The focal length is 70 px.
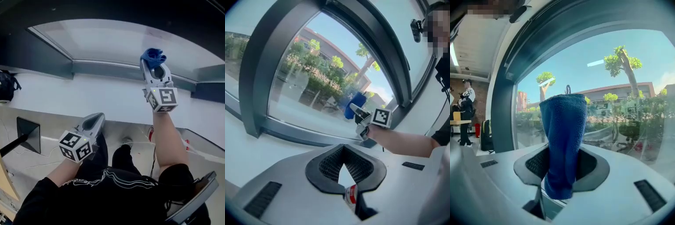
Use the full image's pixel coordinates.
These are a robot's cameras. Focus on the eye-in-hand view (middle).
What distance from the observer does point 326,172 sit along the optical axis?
0.07 metres

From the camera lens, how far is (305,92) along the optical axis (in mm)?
310

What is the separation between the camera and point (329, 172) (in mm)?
70

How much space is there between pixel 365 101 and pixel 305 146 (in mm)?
432

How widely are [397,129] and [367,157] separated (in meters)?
0.70

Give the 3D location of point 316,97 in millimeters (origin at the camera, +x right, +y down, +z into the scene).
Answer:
(-114, -83, 341)

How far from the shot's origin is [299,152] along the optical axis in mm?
318

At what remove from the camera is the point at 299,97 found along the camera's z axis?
0.32 m

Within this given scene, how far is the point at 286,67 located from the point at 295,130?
1.077 feet

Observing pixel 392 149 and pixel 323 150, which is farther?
pixel 392 149

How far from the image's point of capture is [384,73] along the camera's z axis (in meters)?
0.31

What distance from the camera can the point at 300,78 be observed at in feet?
0.87

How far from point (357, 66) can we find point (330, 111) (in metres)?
0.30

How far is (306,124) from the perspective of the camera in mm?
410

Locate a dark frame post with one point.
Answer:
(255, 88)

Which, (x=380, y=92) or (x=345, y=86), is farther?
(x=380, y=92)

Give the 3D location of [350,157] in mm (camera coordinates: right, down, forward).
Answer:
(18, 65, 84)

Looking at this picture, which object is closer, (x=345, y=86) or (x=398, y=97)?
(x=345, y=86)

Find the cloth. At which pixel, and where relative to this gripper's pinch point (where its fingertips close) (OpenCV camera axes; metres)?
(357,100), offset (0.082, -0.115, 0.203)
